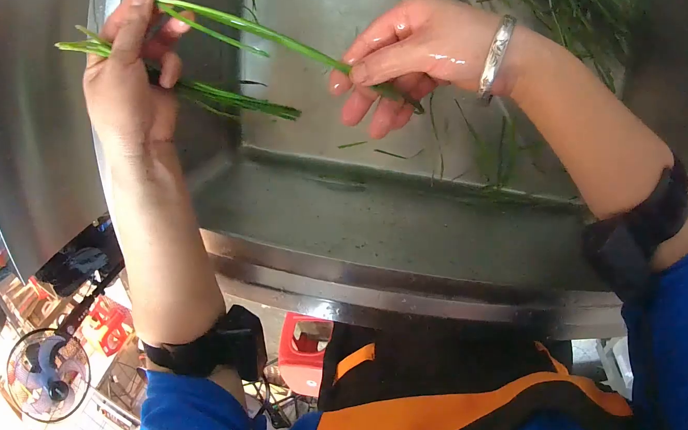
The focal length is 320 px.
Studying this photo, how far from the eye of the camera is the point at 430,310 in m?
0.258

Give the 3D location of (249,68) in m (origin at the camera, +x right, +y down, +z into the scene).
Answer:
(-0.121, -0.179, 0.354)

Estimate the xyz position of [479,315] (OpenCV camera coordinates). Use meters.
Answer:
(0.118, 0.092, 0.256)

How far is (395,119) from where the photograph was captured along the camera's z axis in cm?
20.4

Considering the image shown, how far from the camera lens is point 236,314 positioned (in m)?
0.244

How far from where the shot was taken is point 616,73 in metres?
0.240

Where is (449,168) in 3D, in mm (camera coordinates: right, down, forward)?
(125, -55, 359)

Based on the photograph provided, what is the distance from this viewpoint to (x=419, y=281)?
25.1 cm

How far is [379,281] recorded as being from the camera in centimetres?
25.7

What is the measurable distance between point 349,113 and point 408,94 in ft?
0.141

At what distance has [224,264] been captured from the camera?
283 millimetres

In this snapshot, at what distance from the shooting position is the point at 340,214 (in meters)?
0.319

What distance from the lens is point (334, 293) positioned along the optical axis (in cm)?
26.8

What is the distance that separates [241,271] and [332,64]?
195 mm
